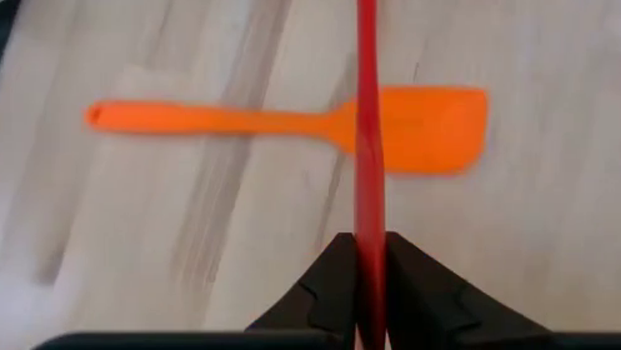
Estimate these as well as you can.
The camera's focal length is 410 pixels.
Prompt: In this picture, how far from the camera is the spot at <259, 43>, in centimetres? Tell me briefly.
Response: The depth of the spot at <259, 43> is 20.6 centimeters.

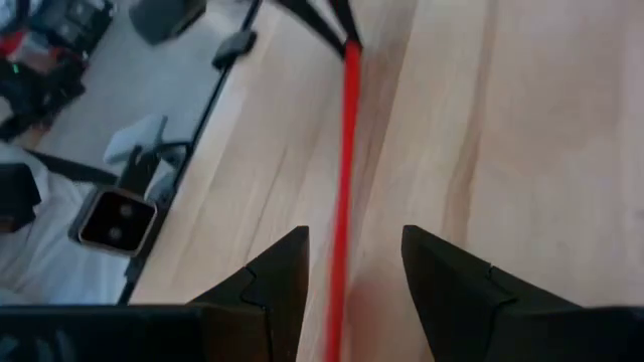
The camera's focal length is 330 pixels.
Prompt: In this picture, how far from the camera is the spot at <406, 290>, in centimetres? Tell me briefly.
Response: The depth of the spot at <406, 290> is 13.1 centimeters.

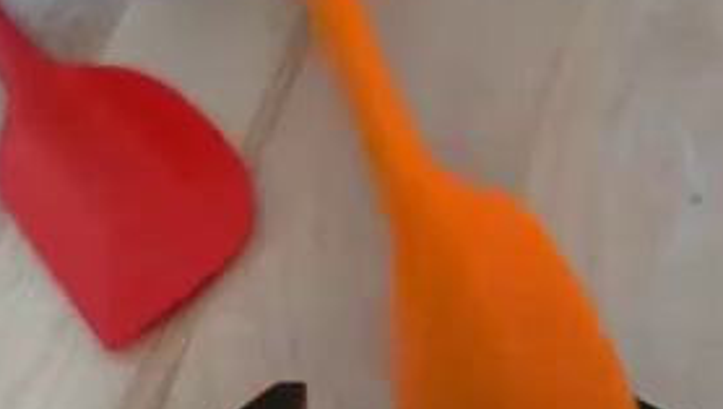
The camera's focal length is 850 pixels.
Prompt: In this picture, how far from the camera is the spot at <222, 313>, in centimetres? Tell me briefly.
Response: The depth of the spot at <222, 313> is 13.4 centimeters.

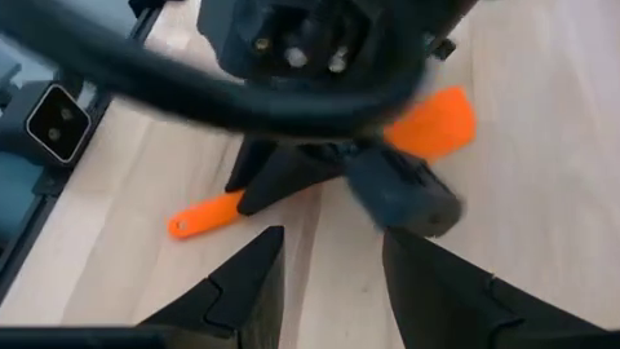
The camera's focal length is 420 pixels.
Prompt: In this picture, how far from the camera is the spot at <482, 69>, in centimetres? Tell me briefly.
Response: The depth of the spot at <482, 69> is 30.5 centimeters.

